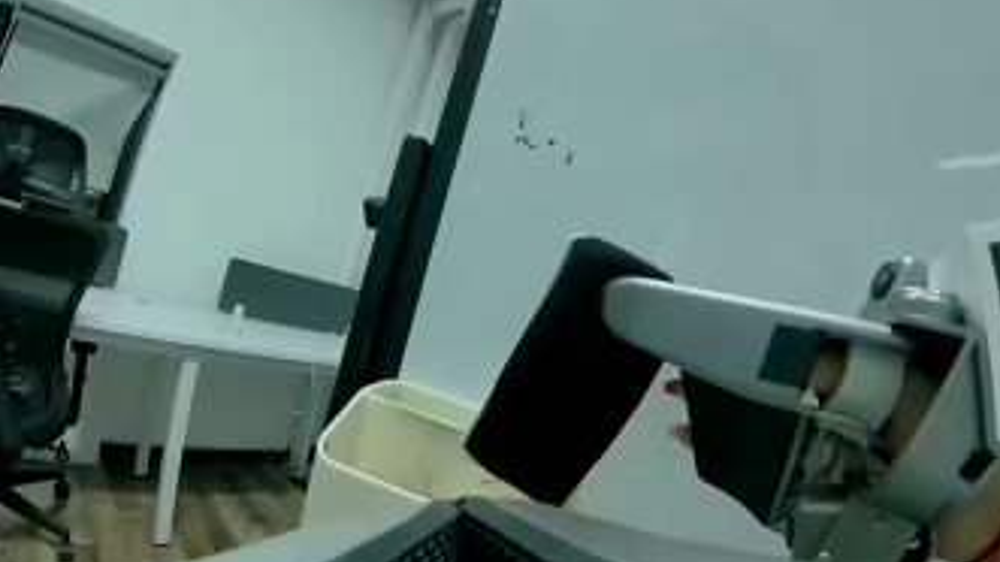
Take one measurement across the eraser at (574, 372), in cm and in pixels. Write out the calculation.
True span ≈ 5.5 cm
Edge pixels: (520, 342), (636, 406)
Span in pixels = √((636 − 520)² + (406 − 342)²) = 132 px
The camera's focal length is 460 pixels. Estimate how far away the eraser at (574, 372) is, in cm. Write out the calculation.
Depth = focal length × true span / span in pixels = 460 × 5.5 / 132 = 19.2 cm
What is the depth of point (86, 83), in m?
1.59
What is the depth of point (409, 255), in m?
0.31
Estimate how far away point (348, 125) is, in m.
2.34
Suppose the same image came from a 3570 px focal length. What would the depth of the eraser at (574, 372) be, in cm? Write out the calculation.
Depth = focal length × true span / span in pixels = 3570 × 5.5 / 132 = 148.8 cm
